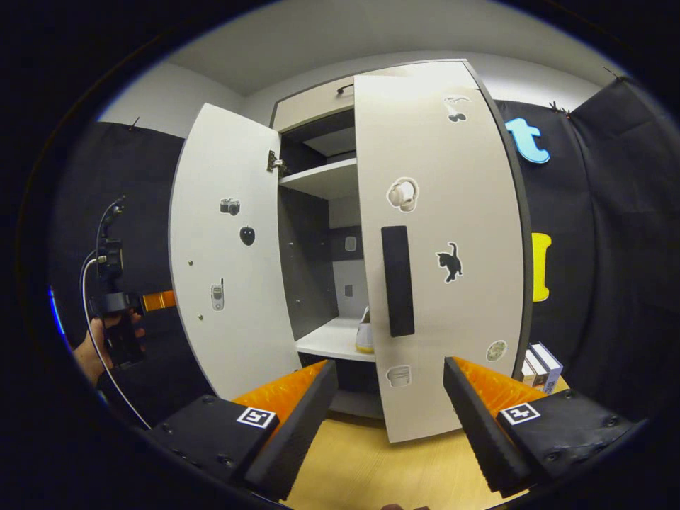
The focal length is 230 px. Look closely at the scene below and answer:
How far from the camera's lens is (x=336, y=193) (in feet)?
2.222

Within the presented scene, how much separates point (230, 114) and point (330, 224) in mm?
508

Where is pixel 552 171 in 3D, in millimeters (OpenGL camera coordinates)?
(888, 435, -592)

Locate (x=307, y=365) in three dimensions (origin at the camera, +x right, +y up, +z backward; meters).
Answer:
(-0.097, -0.316, -0.516)

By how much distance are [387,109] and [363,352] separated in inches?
21.74

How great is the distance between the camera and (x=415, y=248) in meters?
0.319

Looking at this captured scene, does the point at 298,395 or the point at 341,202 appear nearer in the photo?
the point at 298,395

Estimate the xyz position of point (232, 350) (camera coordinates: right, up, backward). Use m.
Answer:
(-0.201, -0.187, -0.342)

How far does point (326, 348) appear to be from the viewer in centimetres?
47.8

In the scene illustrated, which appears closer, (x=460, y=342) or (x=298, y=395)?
(x=298, y=395)

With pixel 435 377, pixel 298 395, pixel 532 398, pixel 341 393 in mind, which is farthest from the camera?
pixel 341 393

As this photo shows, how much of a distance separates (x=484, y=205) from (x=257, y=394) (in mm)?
371

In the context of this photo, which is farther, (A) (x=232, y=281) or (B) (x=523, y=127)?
(B) (x=523, y=127)

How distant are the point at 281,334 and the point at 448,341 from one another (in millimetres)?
345

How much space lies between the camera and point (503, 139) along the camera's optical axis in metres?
0.275

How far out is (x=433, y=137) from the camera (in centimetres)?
31.0

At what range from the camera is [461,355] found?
0.989ft

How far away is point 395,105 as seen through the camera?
0.328m

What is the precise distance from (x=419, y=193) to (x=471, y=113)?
0.724 ft

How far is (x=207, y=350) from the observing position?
29.5cm

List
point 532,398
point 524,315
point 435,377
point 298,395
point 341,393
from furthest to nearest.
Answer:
point 341,393 > point 435,377 > point 524,315 > point 298,395 > point 532,398

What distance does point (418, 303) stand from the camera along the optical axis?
0.318 m

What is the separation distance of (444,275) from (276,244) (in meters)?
0.353
